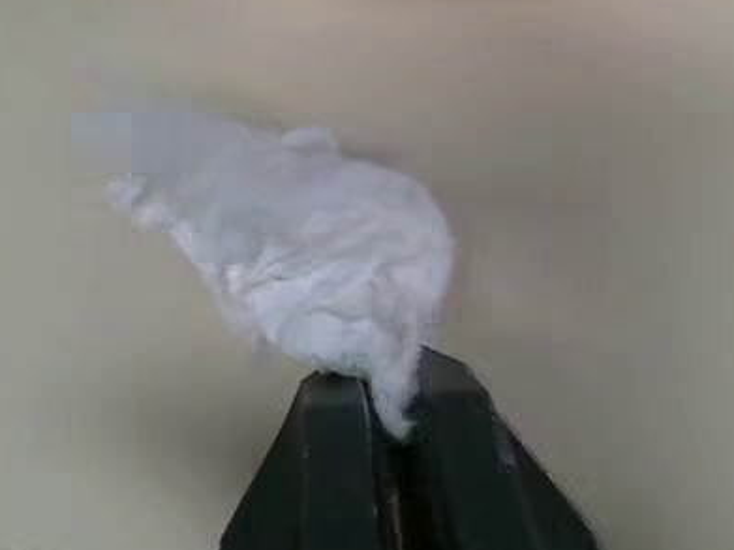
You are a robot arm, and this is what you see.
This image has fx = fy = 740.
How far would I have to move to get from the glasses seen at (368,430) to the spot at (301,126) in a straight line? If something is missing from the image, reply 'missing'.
missing
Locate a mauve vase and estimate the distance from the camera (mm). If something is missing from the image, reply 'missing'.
missing
